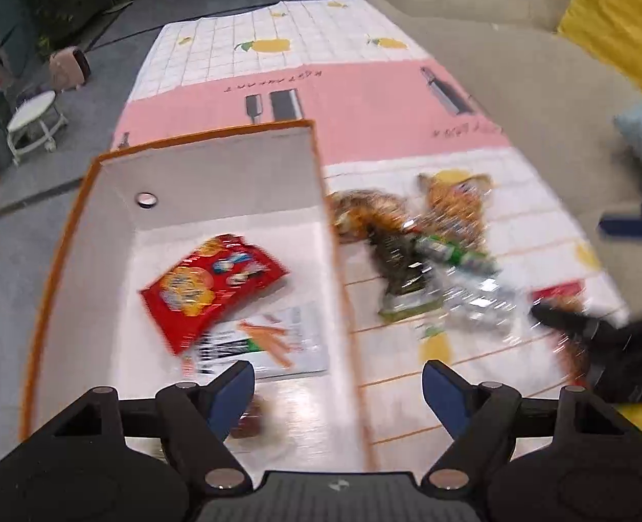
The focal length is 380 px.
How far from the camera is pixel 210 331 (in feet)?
1.04

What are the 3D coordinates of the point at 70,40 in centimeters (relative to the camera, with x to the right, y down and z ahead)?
(-191.9, -169.0, 206.9)

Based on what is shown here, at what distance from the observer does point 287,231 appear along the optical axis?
387 millimetres

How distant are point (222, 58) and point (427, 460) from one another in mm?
737

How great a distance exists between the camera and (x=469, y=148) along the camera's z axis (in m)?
0.47

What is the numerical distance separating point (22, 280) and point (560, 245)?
1230mm

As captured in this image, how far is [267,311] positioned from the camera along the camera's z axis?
33.5 centimetres

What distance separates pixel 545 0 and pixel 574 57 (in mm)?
402

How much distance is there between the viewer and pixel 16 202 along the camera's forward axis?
1.05 meters

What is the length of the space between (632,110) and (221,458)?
2.072 feet

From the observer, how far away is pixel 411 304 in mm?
336

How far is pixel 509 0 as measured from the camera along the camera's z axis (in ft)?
2.83

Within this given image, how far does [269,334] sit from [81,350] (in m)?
0.16

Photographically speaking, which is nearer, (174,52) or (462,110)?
(462,110)

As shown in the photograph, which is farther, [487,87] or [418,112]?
[487,87]

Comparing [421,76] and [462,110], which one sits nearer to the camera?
[462,110]

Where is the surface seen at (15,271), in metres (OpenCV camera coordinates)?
(-0.918, 0.019, 0.871)

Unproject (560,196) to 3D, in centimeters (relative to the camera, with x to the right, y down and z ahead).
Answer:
(31.6, -9.0, 43.1)

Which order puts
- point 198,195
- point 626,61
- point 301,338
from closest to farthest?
point 301,338
point 198,195
point 626,61

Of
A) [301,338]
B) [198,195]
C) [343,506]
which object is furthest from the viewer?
[198,195]

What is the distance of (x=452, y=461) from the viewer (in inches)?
2.44

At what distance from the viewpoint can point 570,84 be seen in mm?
612

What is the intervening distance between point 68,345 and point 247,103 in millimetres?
441
